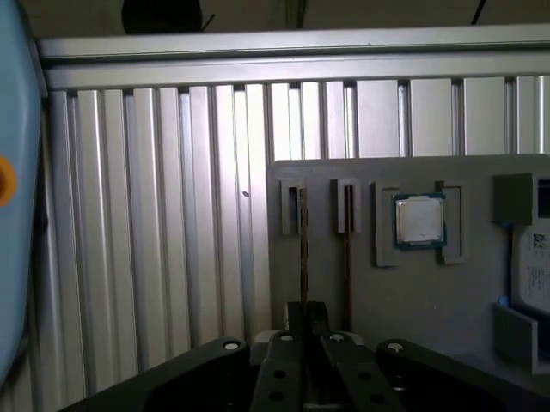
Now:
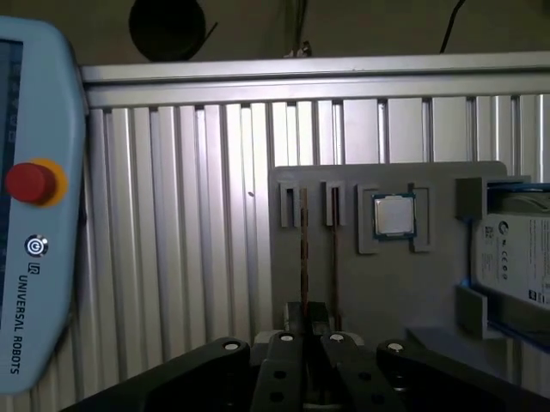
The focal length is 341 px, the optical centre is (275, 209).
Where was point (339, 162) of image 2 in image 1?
[352, 156]
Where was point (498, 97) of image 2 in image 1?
[542, 77]
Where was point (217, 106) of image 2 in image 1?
[205, 88]
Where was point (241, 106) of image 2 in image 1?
[234, 88]
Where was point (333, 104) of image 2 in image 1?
[345, 86]
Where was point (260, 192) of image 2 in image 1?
[257, 192]
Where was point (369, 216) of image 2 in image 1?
[389, 221]
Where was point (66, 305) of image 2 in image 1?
[18, 330]
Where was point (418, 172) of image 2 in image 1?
[447, 167]
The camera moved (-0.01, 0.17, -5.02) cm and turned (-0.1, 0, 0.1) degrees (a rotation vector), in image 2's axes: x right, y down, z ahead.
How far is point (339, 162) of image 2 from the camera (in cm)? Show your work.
Match in image 1: (352, 156)
Lens distortion: small
Without the rotation = (352, 156) rotated by (0.1, 0, -0.1) degrees = (352, 155)
Parallax in x = 352 - 339 = 13 px
Pixels from centre = 352 - 275 = 77 px
Depth = (focal length * move right - pixels from centre * move ahead) / parallax = (341 * (-0.01) - 77 * (-5.02)) / 13 = (-3.41 - (-386.54)) / 13 = 383.13 / 13 = 29.5 cm
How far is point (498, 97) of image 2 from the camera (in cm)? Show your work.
Match in image 1: (542, 77)
Lens distortion: small
Without the rotation = (542, 77) rotated by (0.1, 0, -0.1) degrees = (542, 76)
Parallax in x = 542 - 498 = 44 px
Pixels from centre = 542 - 275 = 267 px
Depth = (focal length * move right - pixels from centre * move ahead) / parallax = (341 * (-0.01) - 267 * (-5.02)) / 44 = (-3.41 - (-1340.34)) / 44 = 1336.93 / 44 = 30.4 cm
